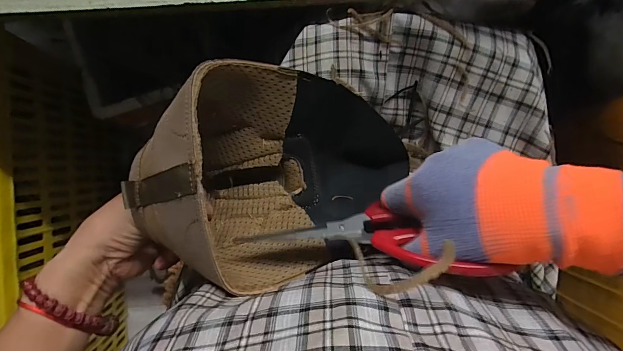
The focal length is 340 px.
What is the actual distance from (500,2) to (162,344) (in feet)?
2.925

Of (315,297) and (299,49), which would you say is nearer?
(315,297)

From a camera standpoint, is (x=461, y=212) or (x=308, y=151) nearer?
(x=461, y=212)

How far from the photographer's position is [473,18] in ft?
2.570

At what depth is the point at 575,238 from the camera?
17.3 cm

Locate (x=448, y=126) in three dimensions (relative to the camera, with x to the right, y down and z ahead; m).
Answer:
(0.132, -0.048, 0.331)

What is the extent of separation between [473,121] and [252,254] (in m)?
0.243

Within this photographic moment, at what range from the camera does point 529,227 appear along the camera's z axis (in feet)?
0.597

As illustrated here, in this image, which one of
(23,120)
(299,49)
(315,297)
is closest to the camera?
(315,297)

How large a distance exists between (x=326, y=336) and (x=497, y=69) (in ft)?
0.954

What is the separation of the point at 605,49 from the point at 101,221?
1.014 meters

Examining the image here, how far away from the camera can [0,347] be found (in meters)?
0.241

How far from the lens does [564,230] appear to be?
0.175 m

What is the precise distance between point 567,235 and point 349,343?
125mm

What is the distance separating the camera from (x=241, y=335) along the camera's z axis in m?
0.165

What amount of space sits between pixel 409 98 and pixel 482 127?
0.076 meters

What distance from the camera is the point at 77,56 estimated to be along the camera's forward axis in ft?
2.183

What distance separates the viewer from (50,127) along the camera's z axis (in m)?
0.574

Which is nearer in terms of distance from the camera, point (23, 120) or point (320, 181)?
point (320, 181)

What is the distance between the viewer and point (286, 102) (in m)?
0.276

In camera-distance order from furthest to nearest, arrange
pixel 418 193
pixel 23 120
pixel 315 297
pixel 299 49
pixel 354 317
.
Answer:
1. pixel 23 120
2. pixel 299 49
3. pixel 418 193
4. pixel 315 297
5. pixel 354 317

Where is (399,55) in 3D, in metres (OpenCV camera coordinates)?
(0.086, -0.116, 0.332)

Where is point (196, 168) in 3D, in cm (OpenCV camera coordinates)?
(-7.1, -0.4, 21.2)
